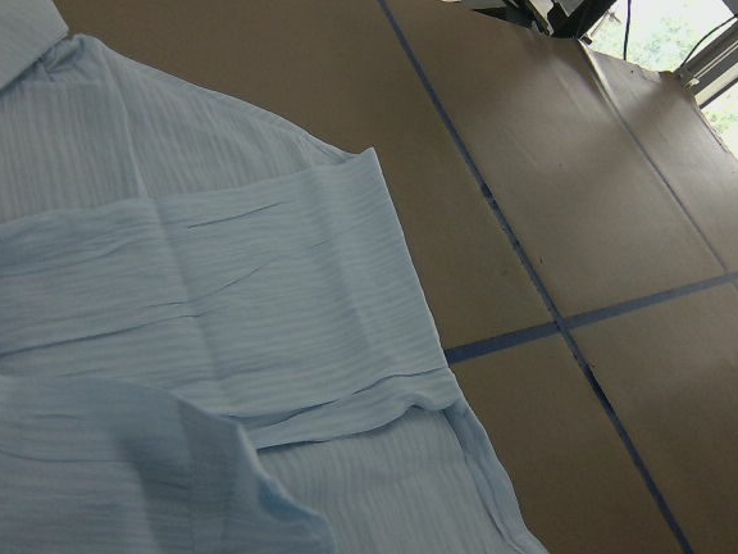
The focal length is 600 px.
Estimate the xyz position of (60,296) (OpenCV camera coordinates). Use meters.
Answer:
(-0.134, 0.009, 0.260)

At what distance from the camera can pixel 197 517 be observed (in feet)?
0.78

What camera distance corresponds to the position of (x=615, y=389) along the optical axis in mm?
467

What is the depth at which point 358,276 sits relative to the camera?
0.37m

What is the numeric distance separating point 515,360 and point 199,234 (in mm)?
231

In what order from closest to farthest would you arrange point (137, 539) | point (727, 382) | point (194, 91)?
point (137, 539)
point (194, 91)
point (727, 382)

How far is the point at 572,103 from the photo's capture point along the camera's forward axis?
0.75 m

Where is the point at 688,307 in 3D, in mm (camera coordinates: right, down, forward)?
(336, 32, 625)

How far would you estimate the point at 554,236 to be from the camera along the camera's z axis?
541mm

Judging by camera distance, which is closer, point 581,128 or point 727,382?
point 727,382

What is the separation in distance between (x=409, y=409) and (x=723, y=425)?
36.2cm

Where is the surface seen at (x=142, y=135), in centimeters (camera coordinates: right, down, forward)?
(-12.7, -8.0, 33.5)

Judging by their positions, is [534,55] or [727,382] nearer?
[727,382]

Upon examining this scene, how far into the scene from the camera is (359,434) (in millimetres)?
307

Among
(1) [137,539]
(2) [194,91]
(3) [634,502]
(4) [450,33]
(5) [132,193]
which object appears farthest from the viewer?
(4) [450,33]

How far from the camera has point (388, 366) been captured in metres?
0.33

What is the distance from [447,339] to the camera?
39.0 centimetres

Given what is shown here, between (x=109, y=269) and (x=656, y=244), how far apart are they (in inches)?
23.08

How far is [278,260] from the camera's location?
34.0cm

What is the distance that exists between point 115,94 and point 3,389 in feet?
0.59

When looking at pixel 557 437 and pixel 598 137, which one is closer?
pixel 557 437

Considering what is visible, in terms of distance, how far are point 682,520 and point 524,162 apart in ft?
1.10

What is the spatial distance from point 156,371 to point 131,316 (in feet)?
0.10
